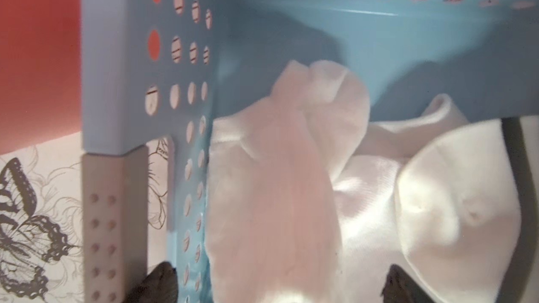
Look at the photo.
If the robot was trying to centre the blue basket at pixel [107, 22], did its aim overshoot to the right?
yes
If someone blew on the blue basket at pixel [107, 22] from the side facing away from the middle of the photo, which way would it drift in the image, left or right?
right
